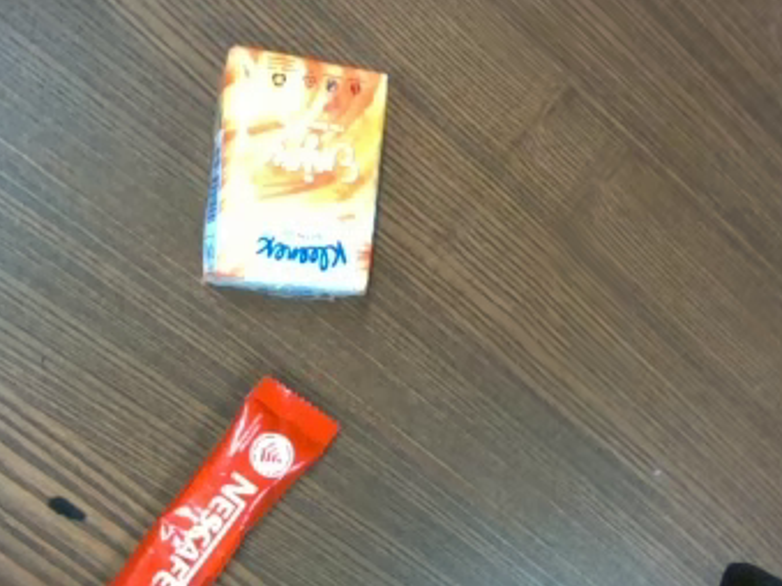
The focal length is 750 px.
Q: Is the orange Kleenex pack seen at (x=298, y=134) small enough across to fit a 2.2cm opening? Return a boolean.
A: false
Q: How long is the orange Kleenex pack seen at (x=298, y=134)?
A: 7.5cm.
